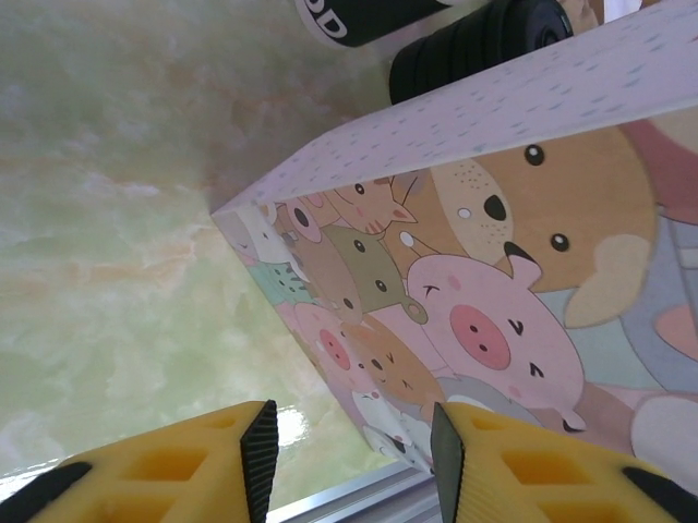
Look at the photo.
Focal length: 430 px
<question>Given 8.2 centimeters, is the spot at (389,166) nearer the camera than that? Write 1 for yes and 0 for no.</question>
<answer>0</answer>
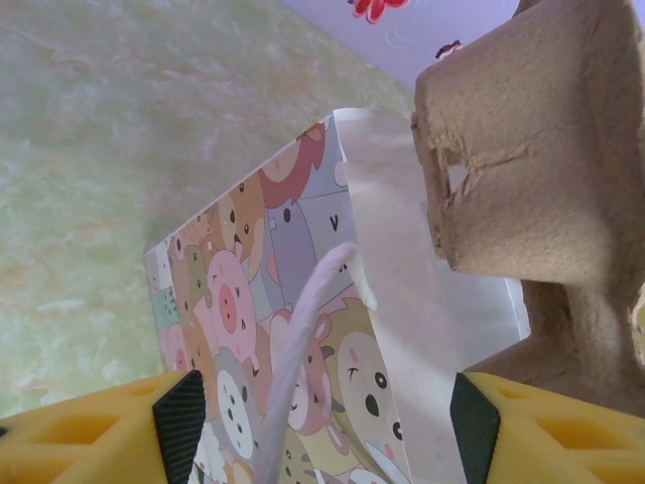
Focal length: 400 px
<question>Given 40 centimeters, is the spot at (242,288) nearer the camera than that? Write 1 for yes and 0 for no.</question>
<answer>1</answer>
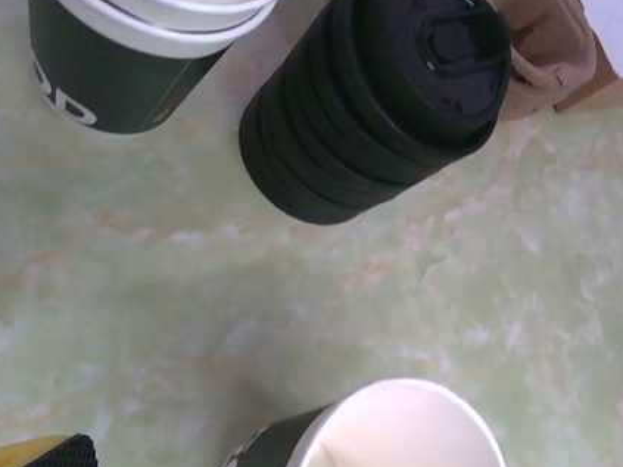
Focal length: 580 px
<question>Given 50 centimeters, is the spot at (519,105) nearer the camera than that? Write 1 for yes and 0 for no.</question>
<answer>1</answer>
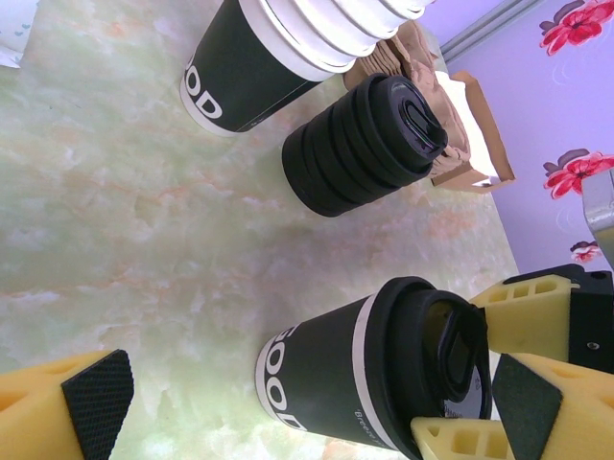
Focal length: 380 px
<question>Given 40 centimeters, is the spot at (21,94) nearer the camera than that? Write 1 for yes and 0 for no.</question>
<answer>1</answer>
